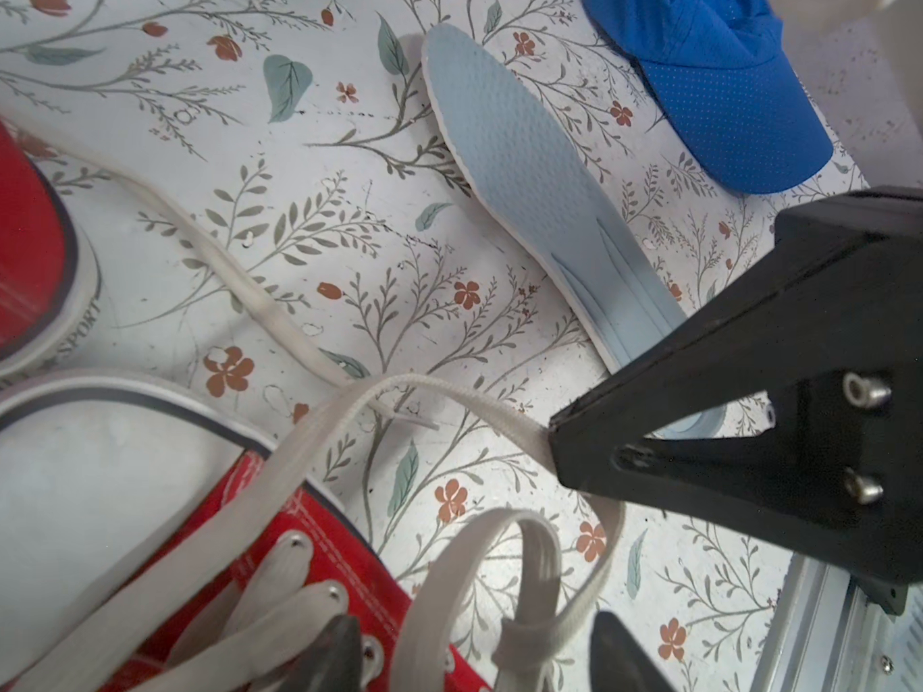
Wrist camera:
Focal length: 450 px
[request] From the wrist camera's view, on which side of the gripper, right or left, could another object sit while sharing the white shoelace at (50, 691)'s side?
[reply] left
[request] Turn this photo upside down. Is the gripper then to the right or left of the white shoelace at (50, 691)?
[reply] left
[request] Suppose the photo is turned upside down. Does the white shoelace at (50, 691) end up nearer the top than the light blue insole at (514, 151)?
[reply] yes
[request] Working up from the photo's lower edge, would the light blue insole at (514, 151) be met later than the white shoelace at (50, 691)?
[reply] yes
[request] Pulled directly away from the camera, would the white shoelace at (50, 691) lead the way ahead of the light blue insole at (514, 151)?
[reply] no
